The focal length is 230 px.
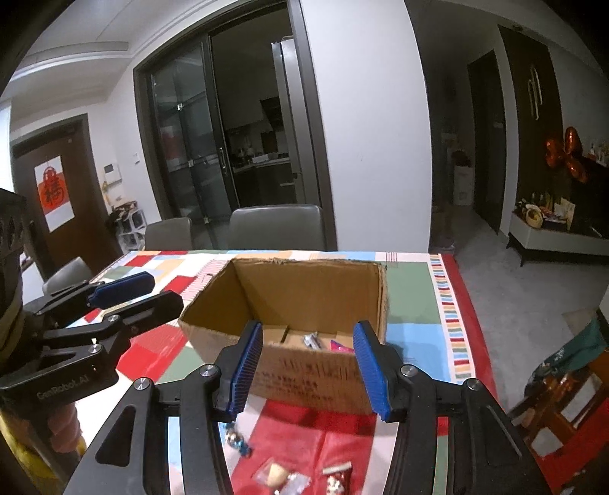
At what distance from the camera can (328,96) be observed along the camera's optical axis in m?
1.04

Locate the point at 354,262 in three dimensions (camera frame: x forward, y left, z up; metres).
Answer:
(0.300, -0.061, -0.001)

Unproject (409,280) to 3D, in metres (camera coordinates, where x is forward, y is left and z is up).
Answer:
(0.487, -0.226, -0.041)

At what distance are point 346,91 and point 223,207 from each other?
123.9cm

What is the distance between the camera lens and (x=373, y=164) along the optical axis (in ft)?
3.87

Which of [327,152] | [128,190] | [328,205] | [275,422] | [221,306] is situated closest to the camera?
[275,422]

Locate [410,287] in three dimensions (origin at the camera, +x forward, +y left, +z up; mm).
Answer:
(468, -218, -53)

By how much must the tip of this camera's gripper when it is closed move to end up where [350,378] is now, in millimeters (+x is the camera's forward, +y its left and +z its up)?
(69, -39, -72)

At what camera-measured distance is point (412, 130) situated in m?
1.01

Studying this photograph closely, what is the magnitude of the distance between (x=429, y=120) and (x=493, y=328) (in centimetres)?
124.7

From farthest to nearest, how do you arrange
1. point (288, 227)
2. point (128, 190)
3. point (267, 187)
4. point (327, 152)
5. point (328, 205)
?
point (267, 187) → point (128, 190) → point (328, 205) → point (327, 152) → point (288, 227)

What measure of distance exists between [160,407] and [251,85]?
396.8 cm

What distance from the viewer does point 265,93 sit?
2.84 metres

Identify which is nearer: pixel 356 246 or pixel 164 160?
pixel 356 246

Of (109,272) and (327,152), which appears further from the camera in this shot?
(327,152)

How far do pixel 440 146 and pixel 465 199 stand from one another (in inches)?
34.70

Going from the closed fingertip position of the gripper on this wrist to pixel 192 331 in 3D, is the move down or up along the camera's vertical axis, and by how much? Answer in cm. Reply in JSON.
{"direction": "down", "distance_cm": 4.1}

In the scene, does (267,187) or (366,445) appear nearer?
(366,445)

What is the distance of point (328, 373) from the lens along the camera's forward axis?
20.2cm

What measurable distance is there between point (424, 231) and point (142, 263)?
4.899ft

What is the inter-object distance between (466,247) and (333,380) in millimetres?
2249

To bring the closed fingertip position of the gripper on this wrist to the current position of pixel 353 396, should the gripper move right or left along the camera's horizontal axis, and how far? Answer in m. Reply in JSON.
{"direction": "right", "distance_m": 0.047}

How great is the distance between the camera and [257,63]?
2.52 meters

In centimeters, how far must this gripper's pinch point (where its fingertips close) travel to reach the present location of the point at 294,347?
7.6

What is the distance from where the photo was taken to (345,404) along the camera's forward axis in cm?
23.9

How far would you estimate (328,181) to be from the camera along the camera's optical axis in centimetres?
130.7

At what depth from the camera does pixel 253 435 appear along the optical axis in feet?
0.81
